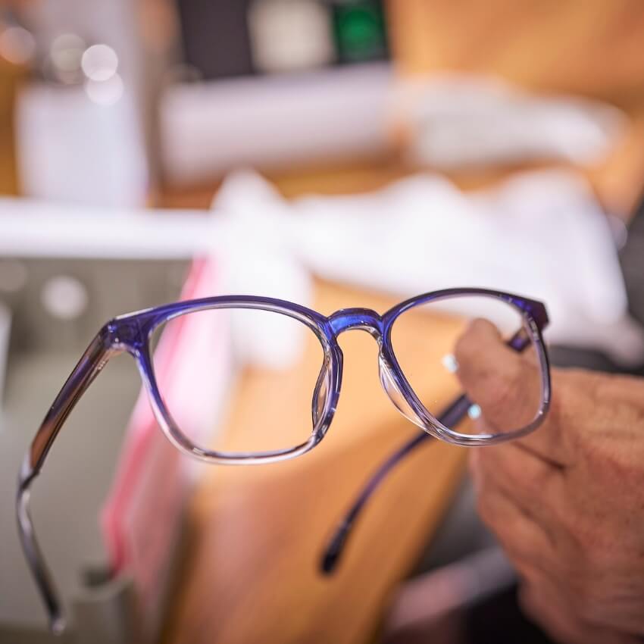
Q1. wondering how long the blue translucent frame seen at (323,395) is
A1. Approximately 160 mm.

Q2. Any idea how far the blue translucent frame seen at (323,395) is from the eyeglass rim seen at (333,364)?
A2. My estimate is 14 mm.

Q3. The length of the eyeglass rim seen at (333,364) is what?
A3. It measures roughly 124 mm.

Q4. How long do you think the eyeglasses is?
A4. Roughly 168 mm at its longest.

